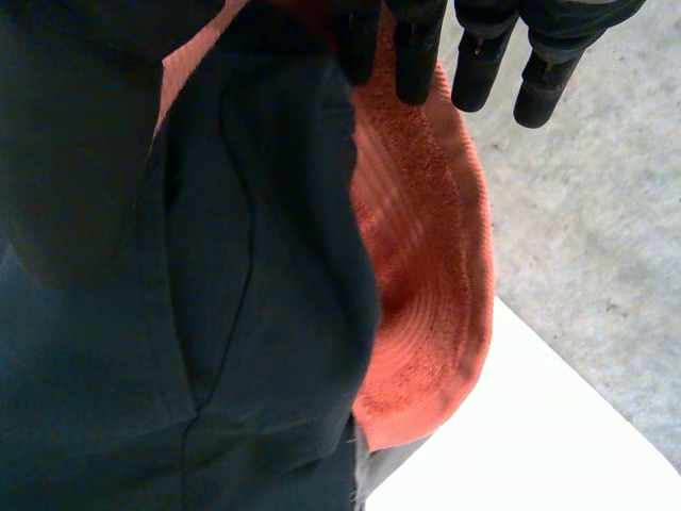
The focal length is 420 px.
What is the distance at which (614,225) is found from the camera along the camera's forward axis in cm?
57.3

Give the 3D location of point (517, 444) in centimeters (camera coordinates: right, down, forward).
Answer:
(25.8, 27.4, 59.3)

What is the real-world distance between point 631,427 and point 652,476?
6.4cm

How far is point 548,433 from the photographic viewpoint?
602mm

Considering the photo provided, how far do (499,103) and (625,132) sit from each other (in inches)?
6.57

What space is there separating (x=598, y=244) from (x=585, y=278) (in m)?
0.05

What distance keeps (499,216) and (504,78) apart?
7.95 inches

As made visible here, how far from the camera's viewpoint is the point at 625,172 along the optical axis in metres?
0.56

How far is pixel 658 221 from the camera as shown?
0.55m

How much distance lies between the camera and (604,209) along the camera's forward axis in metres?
0.57

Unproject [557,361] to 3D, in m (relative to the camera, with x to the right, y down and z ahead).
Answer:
(0.345, 0.172, 0.653)

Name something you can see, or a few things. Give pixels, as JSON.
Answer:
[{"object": "black garment", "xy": [255, 318]}, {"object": "orange towel", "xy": [426, 276]}]

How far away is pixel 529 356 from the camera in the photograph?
642 millimetres

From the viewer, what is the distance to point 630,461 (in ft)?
1.96

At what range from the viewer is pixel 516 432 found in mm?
602
